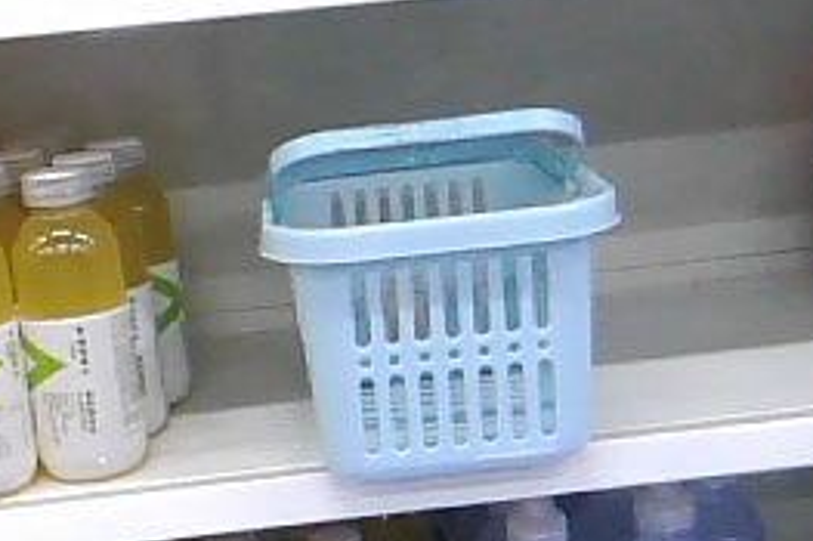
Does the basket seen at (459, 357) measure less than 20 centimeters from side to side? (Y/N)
Y.
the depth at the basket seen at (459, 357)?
Maybe 83.0 centimeters.
